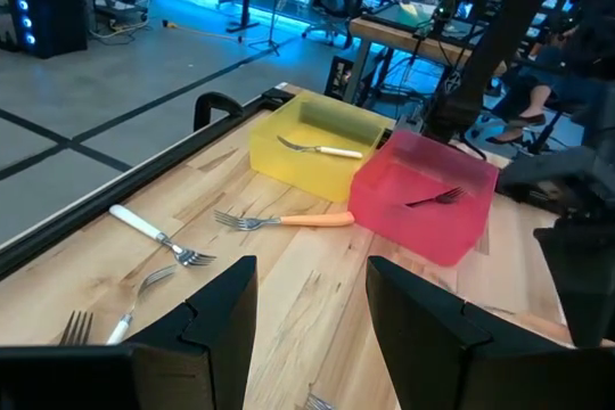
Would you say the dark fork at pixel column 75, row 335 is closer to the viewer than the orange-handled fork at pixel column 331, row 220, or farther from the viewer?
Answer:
closer
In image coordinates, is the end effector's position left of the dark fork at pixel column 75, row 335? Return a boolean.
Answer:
false
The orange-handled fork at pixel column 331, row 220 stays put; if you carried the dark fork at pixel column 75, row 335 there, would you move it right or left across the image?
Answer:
right
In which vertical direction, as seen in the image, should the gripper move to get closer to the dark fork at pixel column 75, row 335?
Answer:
down
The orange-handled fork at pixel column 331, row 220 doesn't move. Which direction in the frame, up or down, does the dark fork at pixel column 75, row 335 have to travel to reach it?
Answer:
up
